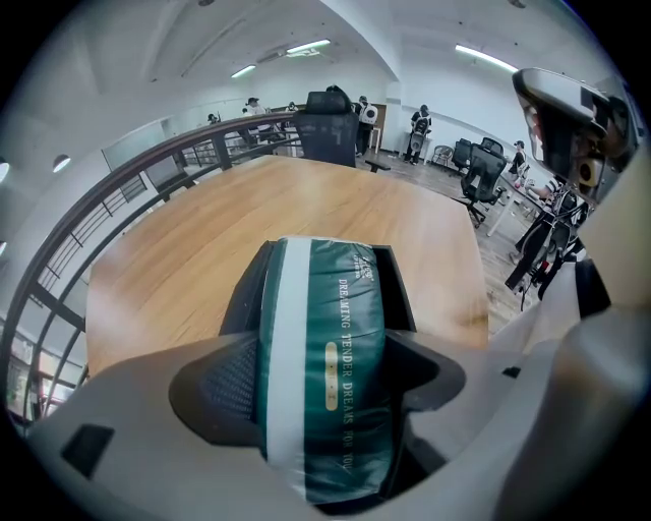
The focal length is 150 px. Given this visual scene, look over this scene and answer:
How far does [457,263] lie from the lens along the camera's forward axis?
25.0cm

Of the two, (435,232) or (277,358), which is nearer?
(277,358)

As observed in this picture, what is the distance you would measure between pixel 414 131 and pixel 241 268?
468.8 cm

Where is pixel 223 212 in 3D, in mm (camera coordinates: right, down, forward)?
(-265, -119, 351)

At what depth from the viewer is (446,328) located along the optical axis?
171 millimetres

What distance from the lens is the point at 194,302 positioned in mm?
190

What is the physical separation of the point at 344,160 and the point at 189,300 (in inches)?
51.42

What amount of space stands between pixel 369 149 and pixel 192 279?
5.18 meters

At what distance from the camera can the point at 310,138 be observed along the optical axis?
95.2 cm

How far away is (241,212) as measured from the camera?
1.142ft

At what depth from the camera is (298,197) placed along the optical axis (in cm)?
39.2

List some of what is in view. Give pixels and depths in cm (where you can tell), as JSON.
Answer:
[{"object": "container", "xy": [401, 295], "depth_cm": 11.5}, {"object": "packet", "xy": [326, 305]}]

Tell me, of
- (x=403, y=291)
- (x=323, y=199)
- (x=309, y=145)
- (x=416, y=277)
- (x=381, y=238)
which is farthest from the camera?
(x=309, y=145)

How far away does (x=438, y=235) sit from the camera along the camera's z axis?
30.5 centimetres

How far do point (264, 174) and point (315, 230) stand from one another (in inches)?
15.86

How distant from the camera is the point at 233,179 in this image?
510 mm

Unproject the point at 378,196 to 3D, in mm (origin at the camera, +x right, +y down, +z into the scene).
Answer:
(154, -173, 408)

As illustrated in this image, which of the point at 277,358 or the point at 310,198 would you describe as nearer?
the point at 277,358
